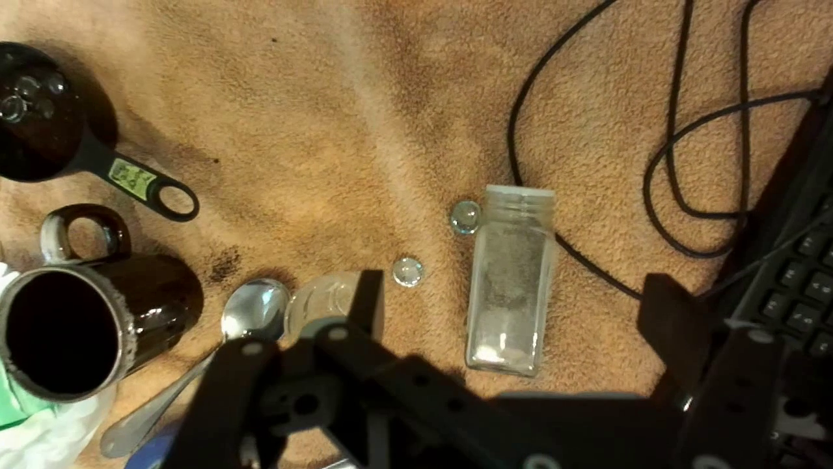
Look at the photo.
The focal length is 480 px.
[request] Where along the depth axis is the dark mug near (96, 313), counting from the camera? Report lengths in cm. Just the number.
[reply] 27.0
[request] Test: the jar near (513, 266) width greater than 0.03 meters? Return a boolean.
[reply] True
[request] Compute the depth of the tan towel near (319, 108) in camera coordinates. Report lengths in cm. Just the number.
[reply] 30.5
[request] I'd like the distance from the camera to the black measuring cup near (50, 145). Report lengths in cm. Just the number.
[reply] 32.3
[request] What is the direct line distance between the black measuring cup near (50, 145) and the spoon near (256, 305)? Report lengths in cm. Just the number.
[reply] 17.9
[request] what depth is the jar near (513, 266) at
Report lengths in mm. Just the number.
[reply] 265
